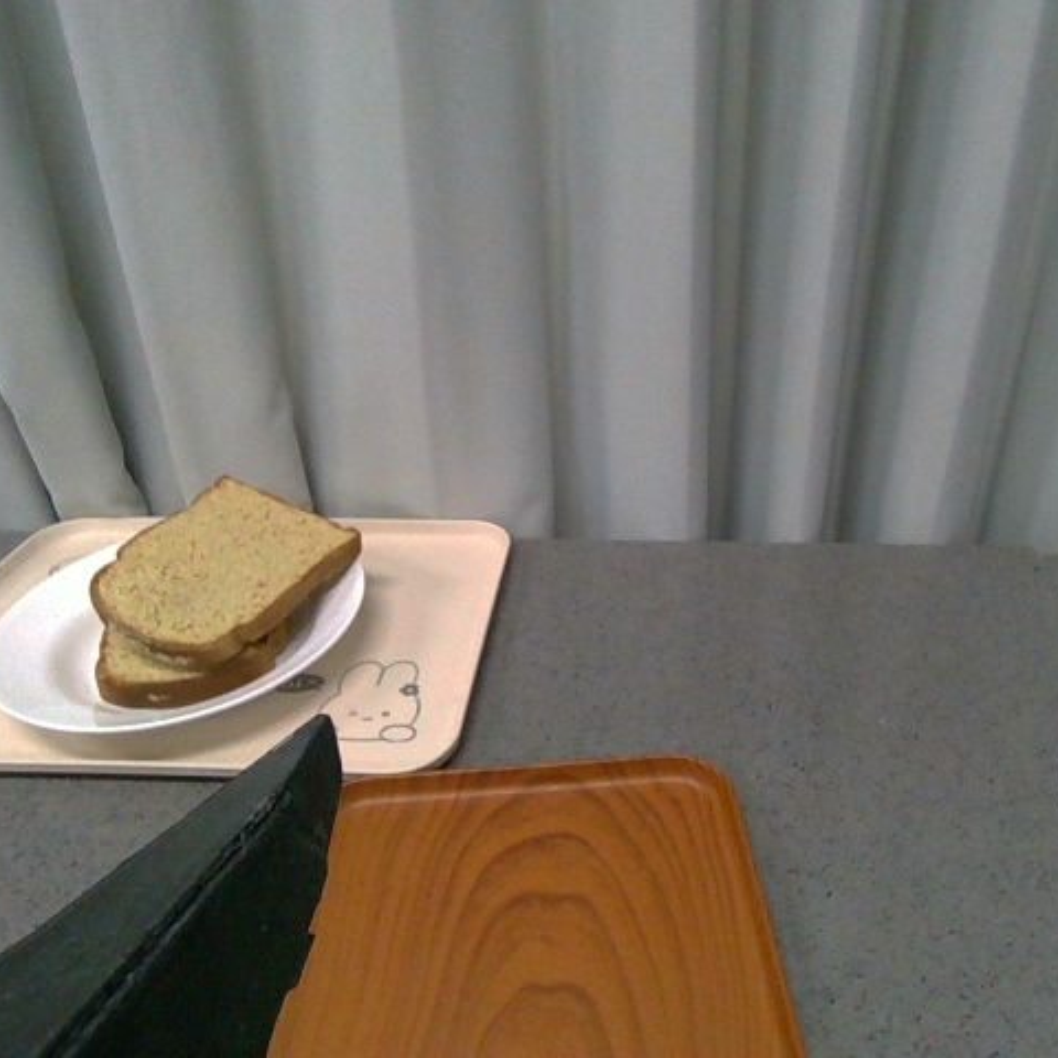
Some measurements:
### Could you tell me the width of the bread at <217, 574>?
12.7 centimetres, roughly.

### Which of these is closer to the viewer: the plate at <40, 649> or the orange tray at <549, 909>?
The orange tray is nearer the lens.

